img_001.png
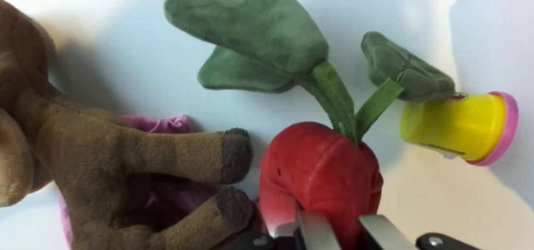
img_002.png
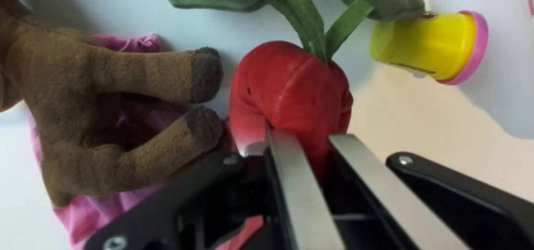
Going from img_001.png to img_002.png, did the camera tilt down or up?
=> down
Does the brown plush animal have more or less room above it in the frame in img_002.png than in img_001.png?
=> less
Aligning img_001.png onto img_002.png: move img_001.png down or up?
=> up
